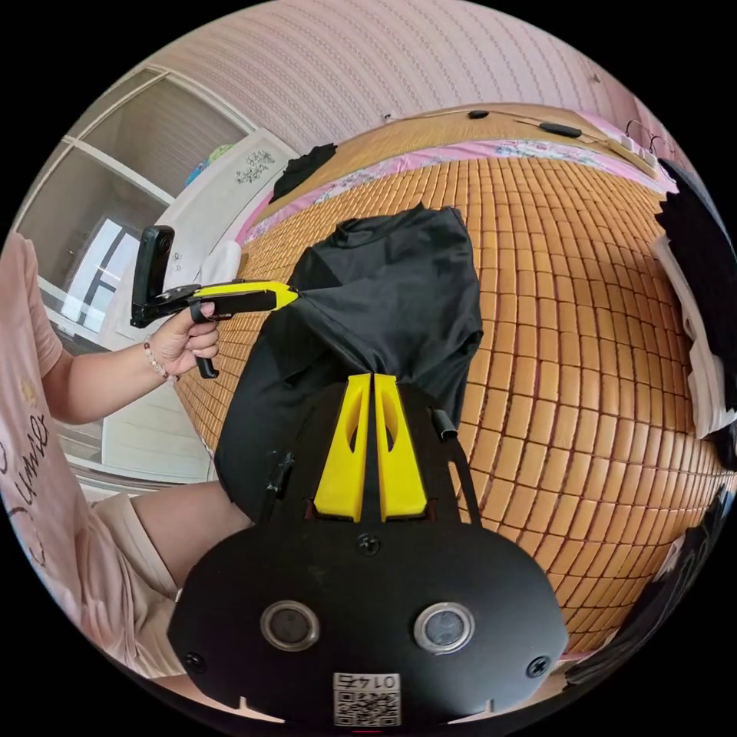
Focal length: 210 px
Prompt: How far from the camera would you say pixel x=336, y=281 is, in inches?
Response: 12.7 inches

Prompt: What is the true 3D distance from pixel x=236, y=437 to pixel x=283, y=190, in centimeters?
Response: 124.2 centimeters

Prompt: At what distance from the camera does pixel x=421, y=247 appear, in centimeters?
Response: 25.6 centimeters

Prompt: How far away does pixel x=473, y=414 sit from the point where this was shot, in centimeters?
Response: 17.5 centimeters

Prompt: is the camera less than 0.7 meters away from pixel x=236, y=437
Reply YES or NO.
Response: YES

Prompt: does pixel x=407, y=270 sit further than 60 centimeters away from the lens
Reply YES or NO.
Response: NO

